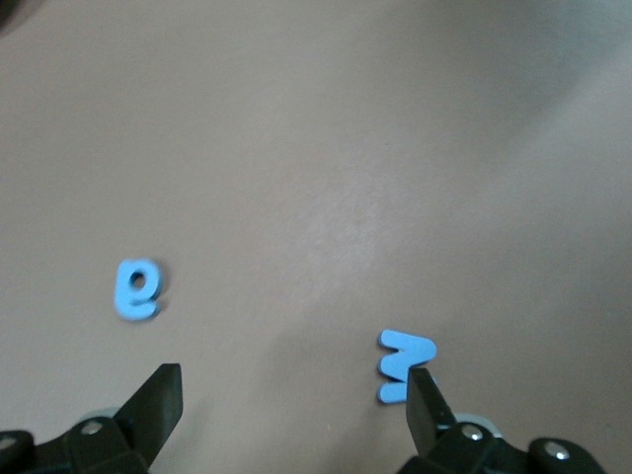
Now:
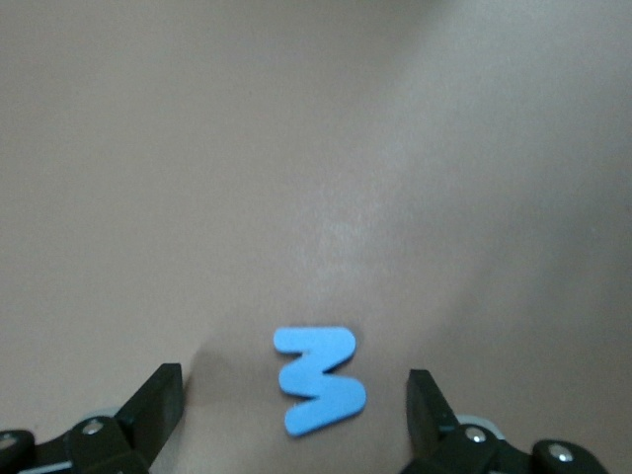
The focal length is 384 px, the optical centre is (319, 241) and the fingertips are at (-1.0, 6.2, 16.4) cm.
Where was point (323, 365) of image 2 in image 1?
[411, 361]
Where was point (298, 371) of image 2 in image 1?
[394, 361]
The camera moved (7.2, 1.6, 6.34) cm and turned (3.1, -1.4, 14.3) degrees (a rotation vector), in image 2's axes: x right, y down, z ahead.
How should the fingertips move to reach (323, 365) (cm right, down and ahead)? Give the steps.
Same point in image 1: (411, 361)
Lens distortion: small
With the camera's turn undone = (411, 361) rotated by (-3.1, 1.4, -14.3) degrees = (453, 356)
Shift in x = 453 - 323 = 130 px
Pixels from centre = 453 - 319 = 134 px
Depth = (focal length · move right - pixels from centre · move ahead) / shift = (384 · 7.2 - 134 · 6.34) / 130 = (2764.8 - 849.56) / 130 = 1915.24 / 130 = 14.7 cm
Right of the camera = (x - centre x) · depth / focal length = (323 - 319) · 14.7 / 384 = 0.2 cm
Down from the camera = (y - centre y) · depth / focal length = (365 - 241) · 14.7 / 384 = 4.7 cm
From the fingertips = (right, down, depth) - fingertips = (0.2, 4.7, 14.7) - (-1.0, 6.2, 16.4) = (1.2, -1.5, -1.7) cm
Would the fingertips close on that exact spot? maybe
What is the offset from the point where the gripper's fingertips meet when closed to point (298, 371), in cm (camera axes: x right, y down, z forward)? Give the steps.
Same point in image 1: (394, 361)
Lens distortion: small
With the camera's turn undone = (394, 361) rotated by (-3.1, 1.4, -14.3) degrees = (436, 361)
Shift in x = 436 - 298 = 138 px
Pixels from centre = 436 - 319 = 117 px
Depth = (focal length · move right - pixels from centre · move ahead) / shift = (384 · 7.2 - 117 · 6.34) / 138 = (2764.8 - 741.78) / 138 = 2023.02 / 138 = 14.7 cm
Right of the camera = (x - centre x) · depth / focal length = (298 - 319) · 14.7 / 384 = -0.8 cm
Down from the camera = (y - centre y) · depth / focal length = (371 - 241) · 14.7 / 384 = 5.0 cm
From the fingertips = (right, down, depth) - fingertips = (-0.8, 5.0, 14.7) - (-1.0, 6.2, 16.4) = (0.2, -1.2, -1.7) cm
Would the fingertips close on that exact spot? maybe
